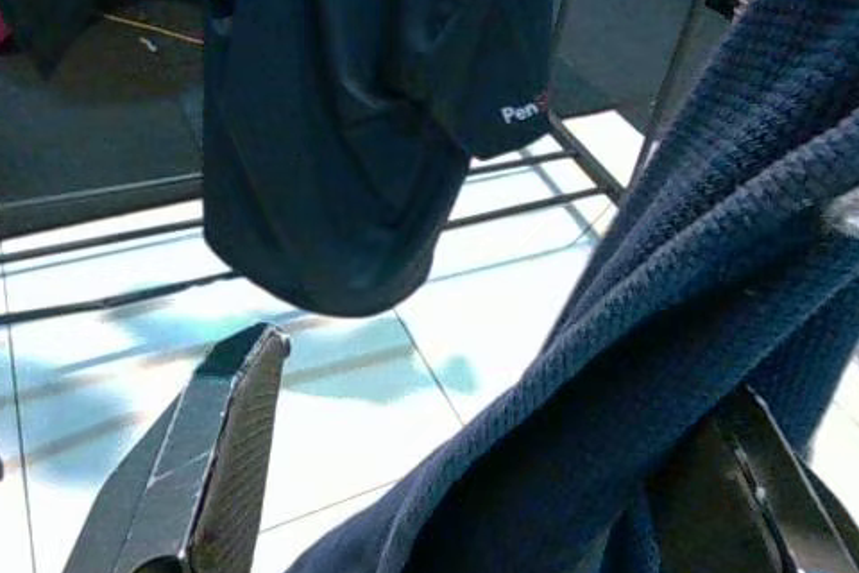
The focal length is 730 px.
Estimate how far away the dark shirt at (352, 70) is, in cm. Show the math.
True size ≈ 34.0 cm
Edge pixels: (204, 70), (548, 70)
Apparent size = 548 − 204 = 344 px
Distance from the camera = focal length × true size / apparent size = 730 × 34.0 / 344 = 72.2 cm
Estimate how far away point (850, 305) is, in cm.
7.5
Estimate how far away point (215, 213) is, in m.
0.83
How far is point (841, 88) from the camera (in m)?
0.07
